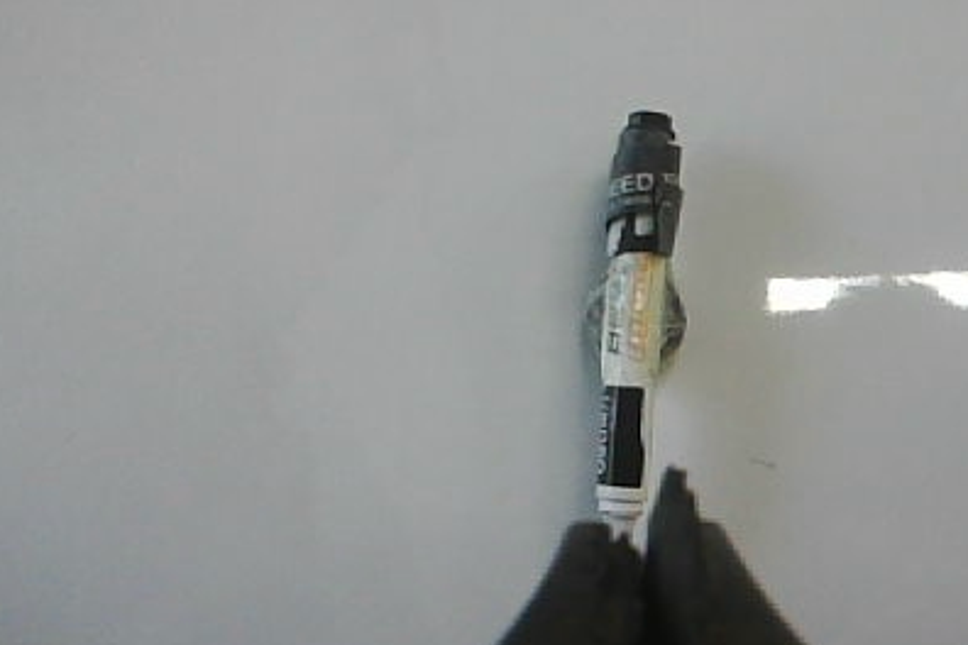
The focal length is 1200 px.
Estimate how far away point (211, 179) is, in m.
0.371
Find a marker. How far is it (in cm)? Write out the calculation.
Pixel: (639, 321)
Edges: (637, 519), (646, 114)
Span in the image = sqrt((646 - 637)^2 + (519 - 114)^2) = 405 px
Physical span: about 11.7 cm
Depth = focal length * physical span / span in the image = 1200 * 11.7 / 405 = 34.7 cm
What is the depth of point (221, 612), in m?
0.364
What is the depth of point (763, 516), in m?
0.360
